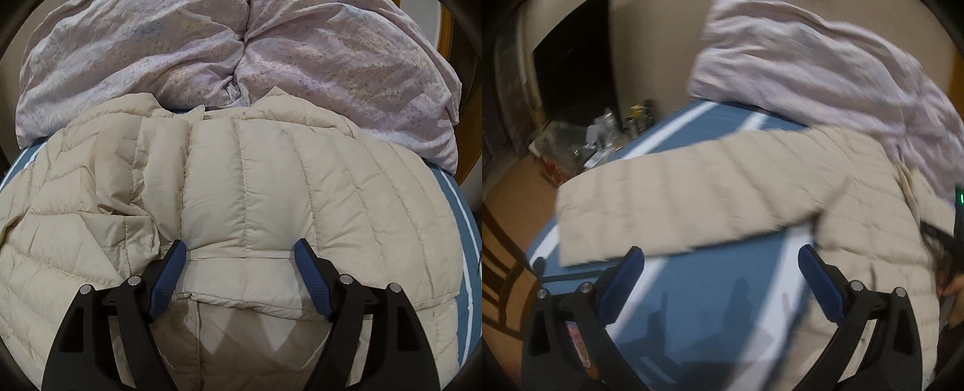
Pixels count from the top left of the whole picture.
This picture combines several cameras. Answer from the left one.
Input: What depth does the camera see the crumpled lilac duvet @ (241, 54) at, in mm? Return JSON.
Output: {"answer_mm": 224}
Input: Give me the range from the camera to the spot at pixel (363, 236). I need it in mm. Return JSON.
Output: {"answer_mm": 103}
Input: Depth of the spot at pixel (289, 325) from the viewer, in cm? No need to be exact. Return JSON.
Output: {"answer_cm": 7}
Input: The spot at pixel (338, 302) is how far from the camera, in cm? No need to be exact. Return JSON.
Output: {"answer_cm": 6}
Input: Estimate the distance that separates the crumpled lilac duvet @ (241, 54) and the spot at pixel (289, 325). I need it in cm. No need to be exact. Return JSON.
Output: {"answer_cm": 32}
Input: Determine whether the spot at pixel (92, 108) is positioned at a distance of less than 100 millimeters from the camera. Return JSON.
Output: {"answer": false}
